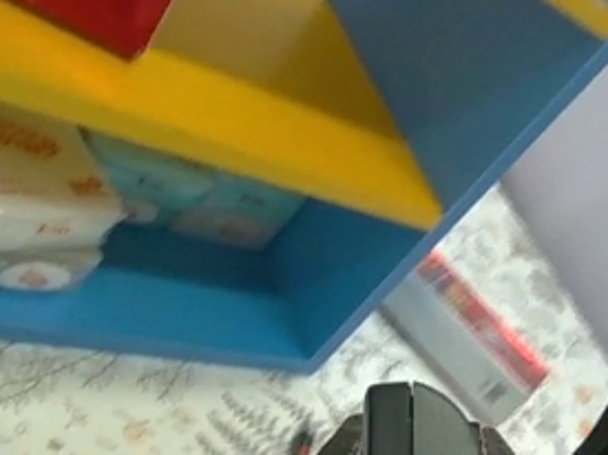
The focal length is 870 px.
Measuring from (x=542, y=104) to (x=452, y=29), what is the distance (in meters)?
0.085

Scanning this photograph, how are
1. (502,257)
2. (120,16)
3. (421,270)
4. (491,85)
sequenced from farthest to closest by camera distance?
(502,257) > (421,270) > (491,85) > (120,16)

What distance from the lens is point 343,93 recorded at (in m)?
0.493

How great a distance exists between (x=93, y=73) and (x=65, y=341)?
0.144 m

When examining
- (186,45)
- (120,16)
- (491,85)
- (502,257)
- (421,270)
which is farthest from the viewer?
(502,257)

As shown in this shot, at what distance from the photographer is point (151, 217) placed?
20.49 inches

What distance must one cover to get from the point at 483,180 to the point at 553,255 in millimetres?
538

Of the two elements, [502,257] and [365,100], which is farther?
[502,257]

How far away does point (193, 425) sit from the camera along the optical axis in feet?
1.490

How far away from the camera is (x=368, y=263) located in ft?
1.640

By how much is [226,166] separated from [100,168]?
0.293ft

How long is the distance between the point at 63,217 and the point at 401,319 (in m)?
0.287

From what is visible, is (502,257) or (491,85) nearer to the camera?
(491,85)

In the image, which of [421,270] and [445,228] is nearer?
[445,228]

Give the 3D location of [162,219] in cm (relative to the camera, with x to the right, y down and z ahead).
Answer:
(-8.0, -0.3, 52.6)

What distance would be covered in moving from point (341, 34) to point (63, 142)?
193 mm

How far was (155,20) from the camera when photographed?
1.216 feet

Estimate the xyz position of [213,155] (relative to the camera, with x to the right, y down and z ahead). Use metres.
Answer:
(-0.037, -0.029, 0.381)

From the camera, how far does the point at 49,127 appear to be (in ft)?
1.464

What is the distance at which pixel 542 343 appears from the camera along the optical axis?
759mm

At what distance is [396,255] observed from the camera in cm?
48.2

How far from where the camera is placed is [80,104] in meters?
0.345

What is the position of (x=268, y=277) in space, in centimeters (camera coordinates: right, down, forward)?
(-2.1, 3.2, 56.1)
